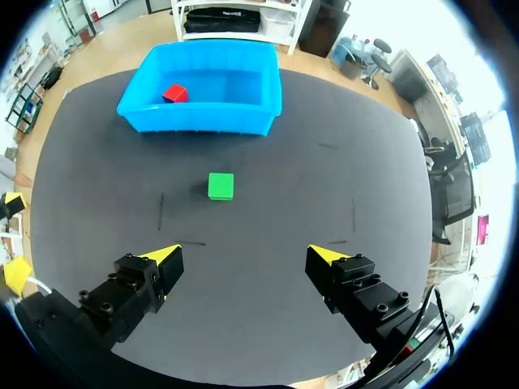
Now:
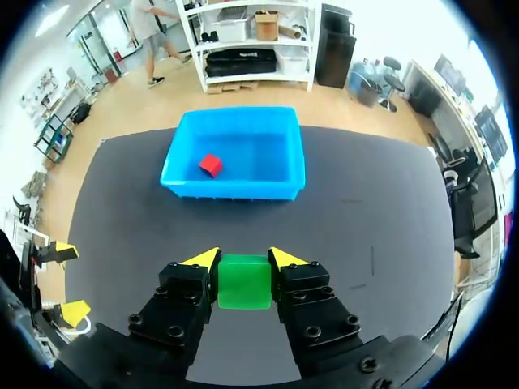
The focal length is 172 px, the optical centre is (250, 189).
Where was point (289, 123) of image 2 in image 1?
[267, 59]
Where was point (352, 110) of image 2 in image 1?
[332, 77]
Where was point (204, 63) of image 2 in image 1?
[184, 19]
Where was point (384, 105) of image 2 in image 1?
[366, 82]
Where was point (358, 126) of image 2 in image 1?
hidden
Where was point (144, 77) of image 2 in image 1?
[120, 34]
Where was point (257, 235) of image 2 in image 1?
[222, 171]
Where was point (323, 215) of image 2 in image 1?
[299, 155]
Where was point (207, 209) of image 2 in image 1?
[166, 143]
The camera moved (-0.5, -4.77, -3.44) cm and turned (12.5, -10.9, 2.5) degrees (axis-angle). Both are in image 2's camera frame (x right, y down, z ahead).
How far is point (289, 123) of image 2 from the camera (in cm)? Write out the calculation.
Match in image 1: (267, 59)
Lens distortion: too large to triangulate
Depth by eye ~ 31.3 cm
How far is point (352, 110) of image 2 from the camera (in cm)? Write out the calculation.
Match in image 1: (332, 77)
Lens distortion: too large to triangulate
Depth by eye ~ 134.3 cm
